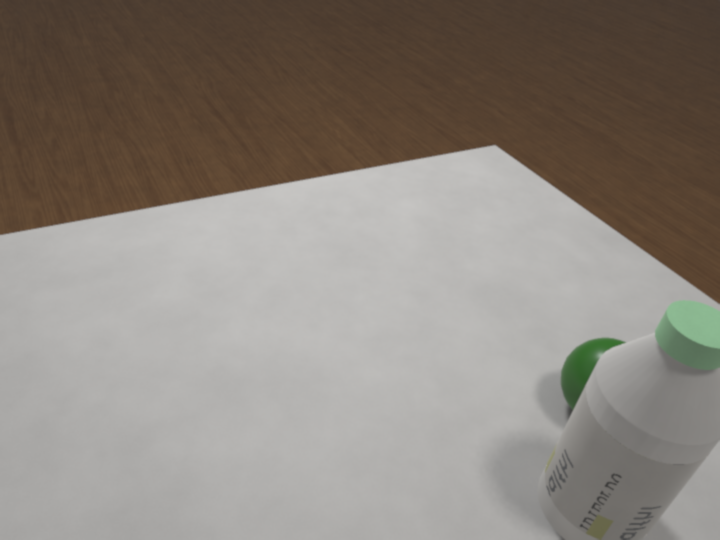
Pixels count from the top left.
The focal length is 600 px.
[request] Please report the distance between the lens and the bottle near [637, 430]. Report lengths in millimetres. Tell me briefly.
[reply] The camera is 268 mm from the bottle near [637, 430].
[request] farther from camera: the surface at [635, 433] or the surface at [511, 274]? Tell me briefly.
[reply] The surface at [511, 274] is the more distant one.
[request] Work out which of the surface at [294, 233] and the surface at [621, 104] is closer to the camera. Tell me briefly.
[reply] The surface at [294, 233], I think.
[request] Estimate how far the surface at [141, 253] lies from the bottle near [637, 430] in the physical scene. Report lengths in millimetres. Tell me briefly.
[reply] Roughly 382 mm in a straight line.
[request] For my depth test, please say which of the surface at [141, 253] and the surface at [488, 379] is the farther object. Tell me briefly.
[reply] The surface at [141, 253].
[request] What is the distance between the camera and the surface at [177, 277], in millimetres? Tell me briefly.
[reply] Approximately 469 mm.
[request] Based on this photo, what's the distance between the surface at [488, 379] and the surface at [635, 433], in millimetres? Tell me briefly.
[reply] I'd say 152 mm.
